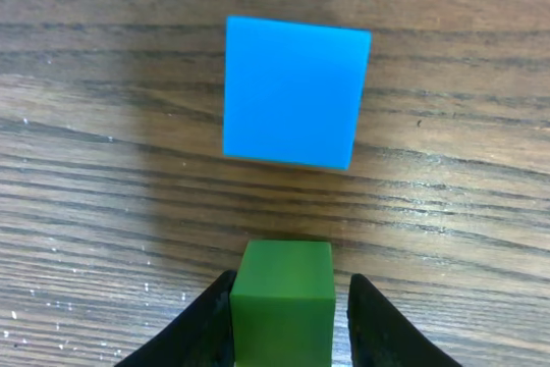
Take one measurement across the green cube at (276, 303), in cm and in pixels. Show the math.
Actual size ≈ 2.4 cm
Opposite edges: (230, 303), (334, 303)
Apparent size = 334 − 230 = 104 px
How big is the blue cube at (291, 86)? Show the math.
Actual size ≈ 2.6 cm
Opposite edges: (283, 161), (299, 23)
Apparent size = √((299 − 283)² + (161 − 23)²) = 139 px
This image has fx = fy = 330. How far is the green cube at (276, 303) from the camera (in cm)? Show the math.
Distance = focal length × actual size / apparent size = 330 × 2.4 / 104 = 7.6 cm
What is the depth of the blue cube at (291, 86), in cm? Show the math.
Distance = focal length × actual size / apparent size = 330 × 2.6 / 139 = 6.2 cm
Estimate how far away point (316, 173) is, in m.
0.10
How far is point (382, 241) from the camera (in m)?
0.10
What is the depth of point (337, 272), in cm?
10.7
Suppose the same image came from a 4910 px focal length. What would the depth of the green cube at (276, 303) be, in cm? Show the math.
Distance = focal length × actual size / apparent size = 4910 × 2.4 / 104 = 113.3 cm
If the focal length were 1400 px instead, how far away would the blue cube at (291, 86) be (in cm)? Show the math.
Distance = focal length × actual size / apparent size = 1400 × 2.6 / 139 = 26.2 cm
